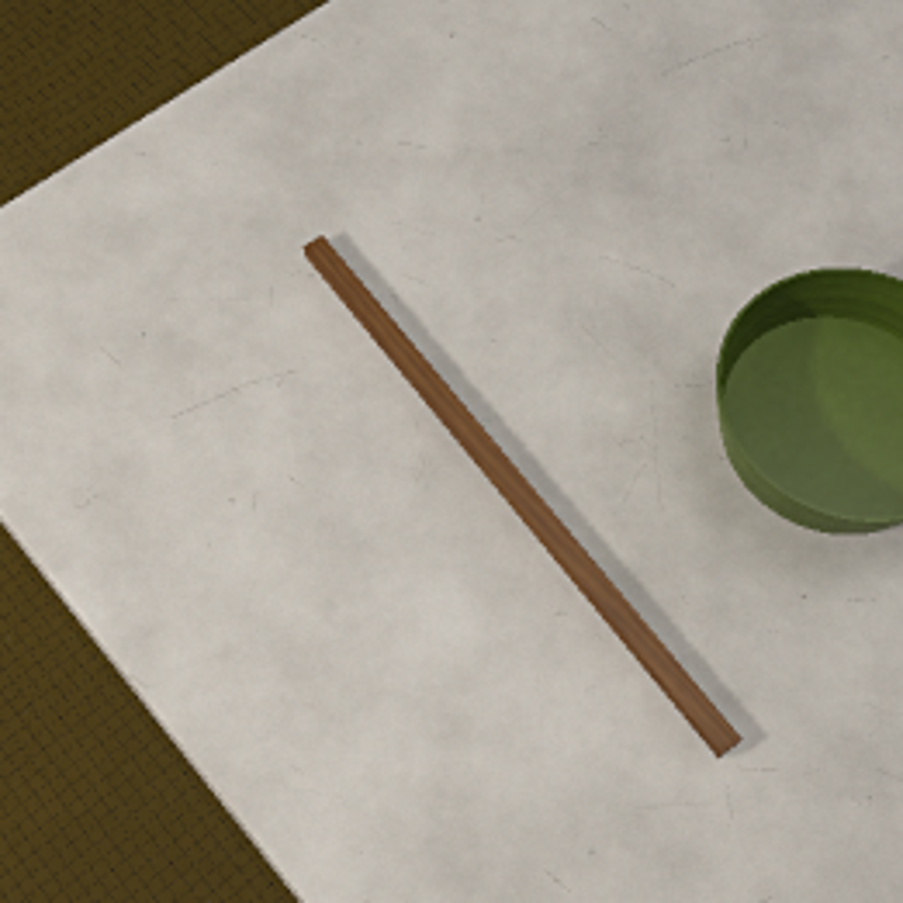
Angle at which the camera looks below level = 65 degrees
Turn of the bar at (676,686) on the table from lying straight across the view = 53 degrees
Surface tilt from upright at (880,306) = 14 degrees
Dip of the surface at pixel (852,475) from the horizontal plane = 0 degrees
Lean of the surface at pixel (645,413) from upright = 90 degrees
